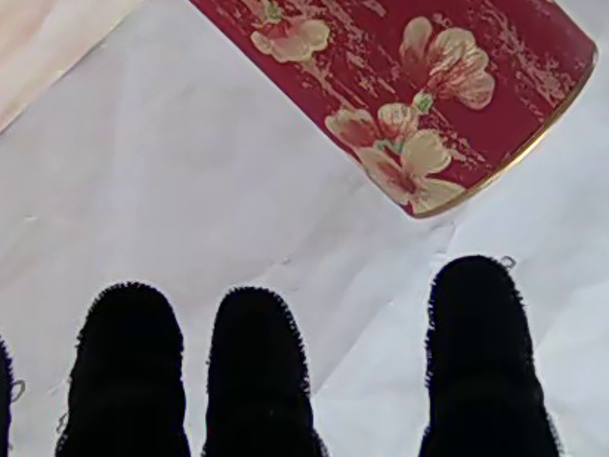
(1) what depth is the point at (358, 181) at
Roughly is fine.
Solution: about 54 cm
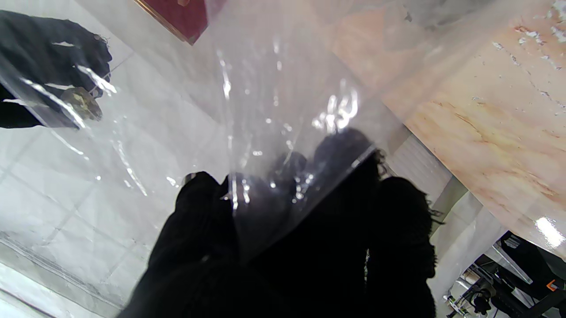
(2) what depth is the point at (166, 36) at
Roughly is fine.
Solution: about 40 cm
